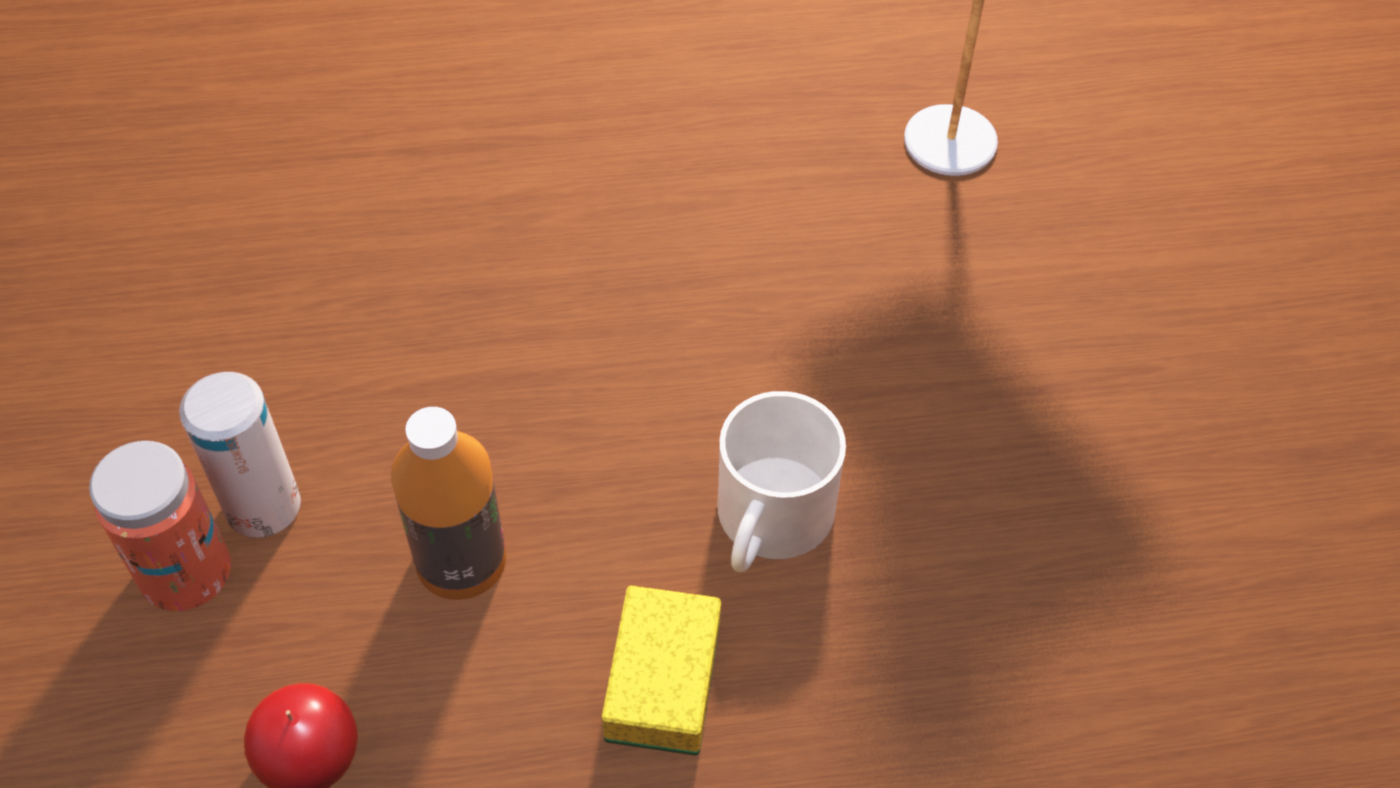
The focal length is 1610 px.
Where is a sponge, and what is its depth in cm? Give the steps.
Position in the image: (662, 671)
Edges: (648, 748), (673, 592)
Span in the image = √((673 - 648)² + (748 - 592)²) = 158 px
Real span ≈ 10.3 cm
Depth = focal length × real span / span in the image = 1610 × 10.3 / 158 = 105.0 cm
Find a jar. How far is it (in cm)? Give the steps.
Position in the image: (160, 525)
Edges: (115, 548), (205, 503)
Span in the image = √((205 - 115)² + (548 - 503)²) = 101 px
Real span ≈ 6.1 cm
Depth = focal length × real span / span in the image = 1610 × 6.1 / 101 = 97.2 cm
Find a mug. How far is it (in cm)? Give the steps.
Position in the image: (779, 461)
Edges: (781, 392), (781, 558)
Span in the image = 558 - 392 = 166 px
Real span ≈ 11.5 cm
Depth = focal length × real span / span in the image = 1610 × 11.5 / 166 = 111.5 cm
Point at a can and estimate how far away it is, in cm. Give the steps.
Position in the image: (241, 453)
Edges: (204, 469), (279, 439)
Span in the image = √((279 - 204)² + (469 - 439)²) = 81 px
Real span ≈ 5.1 cm
Depth = focal length × real span / span in the image = 1610 × 5.1 / 81 = 101.4 cm
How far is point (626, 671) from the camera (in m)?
1.036
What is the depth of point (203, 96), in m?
1.375
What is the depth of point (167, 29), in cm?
142.1
